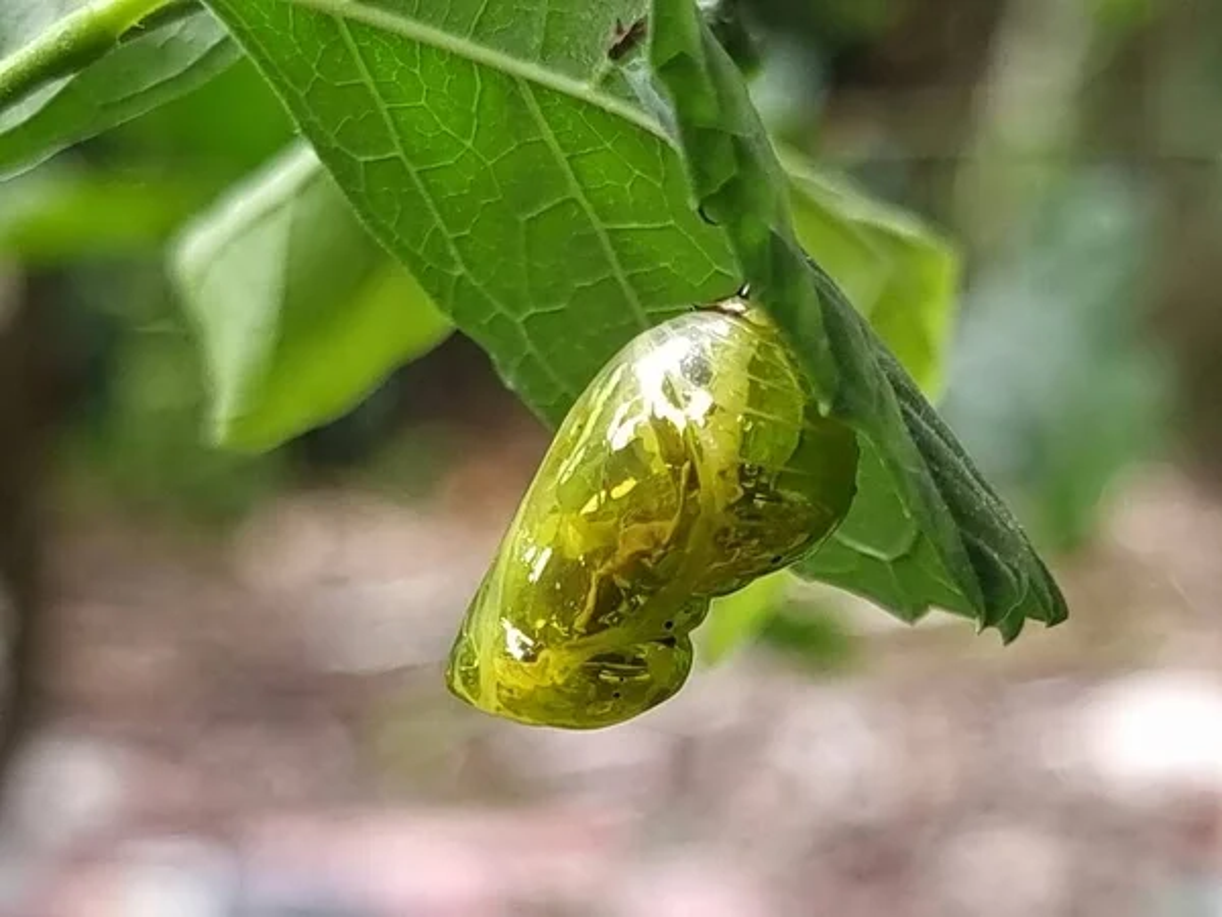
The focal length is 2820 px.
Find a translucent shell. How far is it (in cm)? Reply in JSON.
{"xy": [650, 522], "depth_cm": 10.7}
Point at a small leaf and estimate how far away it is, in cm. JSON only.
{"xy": [296, 304], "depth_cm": 15.1}
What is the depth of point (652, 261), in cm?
11.6
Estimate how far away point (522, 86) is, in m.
0.112
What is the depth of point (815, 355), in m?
0.095
